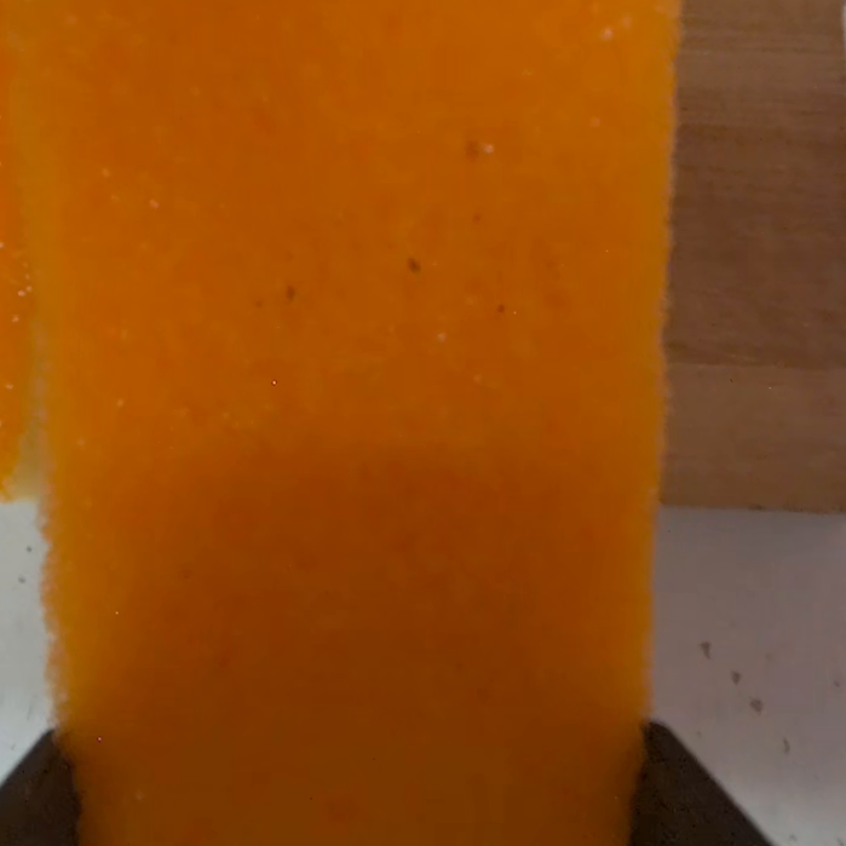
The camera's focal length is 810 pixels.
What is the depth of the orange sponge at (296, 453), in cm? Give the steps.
True size ≈ 6.4 cm
Endpoints: (46, 453), (659, 453)
Apparent size = 659 − 46 = 613 px
Distance from the camera = focal length × true size / apparent size = 810 × 6.4 / 613 = 8.5 cm
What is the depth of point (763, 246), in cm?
13.9
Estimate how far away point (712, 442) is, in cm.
13.4
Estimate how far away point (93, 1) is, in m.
0.080
